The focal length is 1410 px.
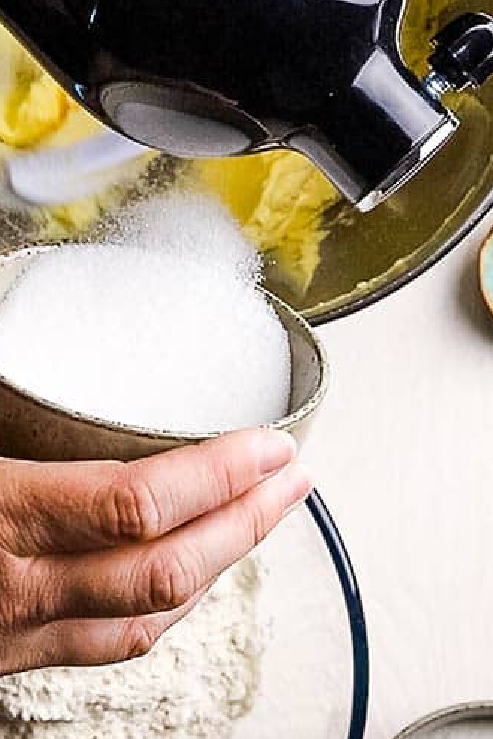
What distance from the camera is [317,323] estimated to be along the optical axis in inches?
26.8

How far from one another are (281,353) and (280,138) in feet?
0.32

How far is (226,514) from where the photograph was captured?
0.55 m

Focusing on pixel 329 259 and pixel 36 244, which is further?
pixel 329 259

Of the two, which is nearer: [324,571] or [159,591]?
[159,591]

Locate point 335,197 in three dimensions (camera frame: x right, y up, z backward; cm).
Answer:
(5, 9, -72)

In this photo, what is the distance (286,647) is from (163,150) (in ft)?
1.11

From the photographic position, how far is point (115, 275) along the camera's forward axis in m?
0.60

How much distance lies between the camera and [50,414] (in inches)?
20.3

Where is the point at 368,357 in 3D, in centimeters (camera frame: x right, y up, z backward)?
(7, 1, -86)

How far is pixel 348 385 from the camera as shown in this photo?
33.8 inches

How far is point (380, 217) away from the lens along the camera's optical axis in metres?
0.71

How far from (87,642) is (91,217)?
230 mm

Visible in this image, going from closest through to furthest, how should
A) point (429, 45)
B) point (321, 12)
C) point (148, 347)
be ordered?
point (321, 12) → point (148, 347) → point (429, 45)

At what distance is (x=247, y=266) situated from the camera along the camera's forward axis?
0.69 meters

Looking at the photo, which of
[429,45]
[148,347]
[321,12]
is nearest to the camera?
[321,12]

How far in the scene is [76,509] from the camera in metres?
0.52

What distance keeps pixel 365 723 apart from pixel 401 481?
15 centimetres

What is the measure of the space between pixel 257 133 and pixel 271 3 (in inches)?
2.6

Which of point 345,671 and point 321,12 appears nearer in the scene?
point 321,12

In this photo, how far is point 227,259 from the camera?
2.25ft

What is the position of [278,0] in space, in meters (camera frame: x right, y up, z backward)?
(0.01, 0.13, -0.49)

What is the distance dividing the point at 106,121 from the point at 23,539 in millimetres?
171
